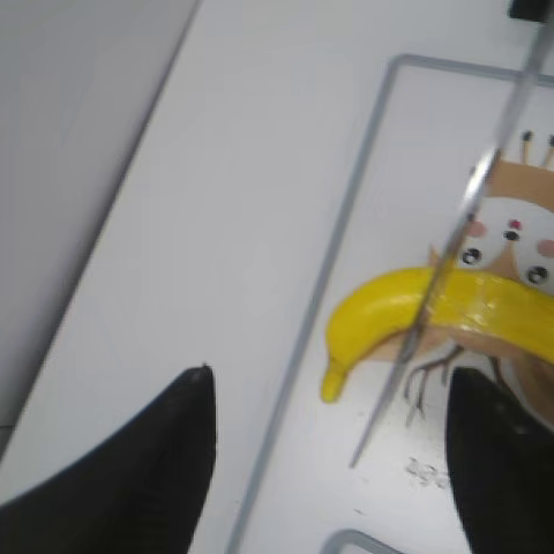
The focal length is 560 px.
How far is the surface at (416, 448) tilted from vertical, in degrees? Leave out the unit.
90
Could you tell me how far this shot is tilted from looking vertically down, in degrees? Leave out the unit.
26
